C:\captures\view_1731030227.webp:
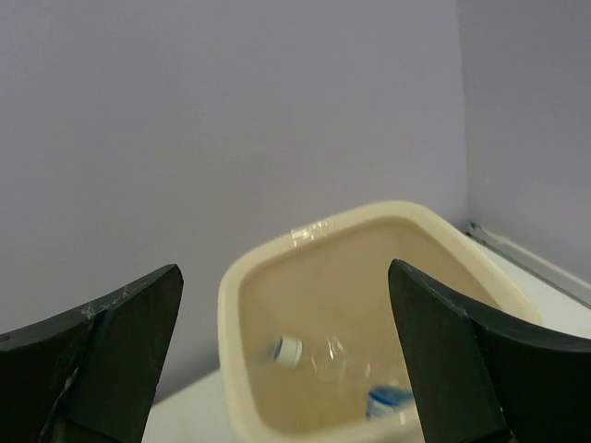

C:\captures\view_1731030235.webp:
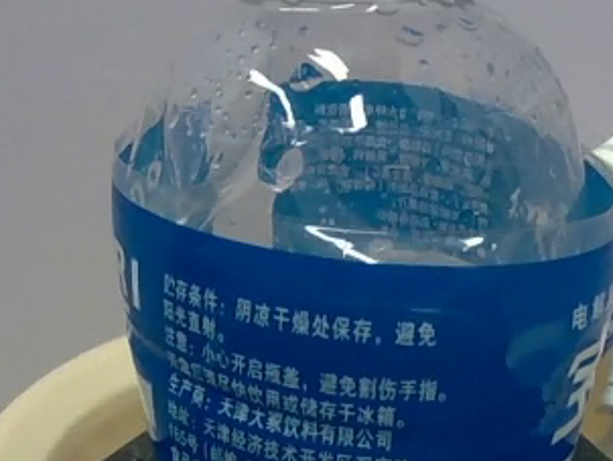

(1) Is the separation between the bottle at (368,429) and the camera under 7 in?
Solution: yes
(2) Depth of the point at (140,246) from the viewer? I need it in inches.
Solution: 3.4 in
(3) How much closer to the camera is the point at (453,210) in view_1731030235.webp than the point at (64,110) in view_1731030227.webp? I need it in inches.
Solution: 11.7 in
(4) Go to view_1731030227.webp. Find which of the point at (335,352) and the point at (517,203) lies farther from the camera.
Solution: the point at (517,203)
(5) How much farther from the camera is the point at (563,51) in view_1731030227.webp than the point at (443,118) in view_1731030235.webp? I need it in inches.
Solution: 12.5 in
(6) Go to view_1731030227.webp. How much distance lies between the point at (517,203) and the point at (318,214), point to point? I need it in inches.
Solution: 12.4 in
